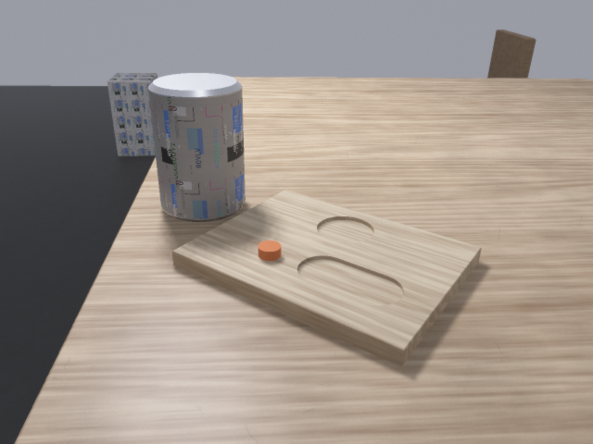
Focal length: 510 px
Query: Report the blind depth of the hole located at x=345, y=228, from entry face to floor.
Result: approx. 0.3 centimeters
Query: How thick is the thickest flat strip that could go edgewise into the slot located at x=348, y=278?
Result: approx. 3.7 centimeters
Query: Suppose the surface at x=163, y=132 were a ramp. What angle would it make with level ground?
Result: approx. 90 deg
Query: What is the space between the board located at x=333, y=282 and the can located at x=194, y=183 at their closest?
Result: approx. 1.6 centimeters
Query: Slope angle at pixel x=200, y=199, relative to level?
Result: approx. 90 deg
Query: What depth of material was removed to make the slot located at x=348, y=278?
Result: approx. 0.3 centimeters
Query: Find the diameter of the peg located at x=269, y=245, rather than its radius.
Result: approx. 1.6 centimeters
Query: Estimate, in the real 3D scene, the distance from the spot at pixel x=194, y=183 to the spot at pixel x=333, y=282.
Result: approx. 14.7 centimeters
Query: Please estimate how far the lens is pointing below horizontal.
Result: approx. 27 deg
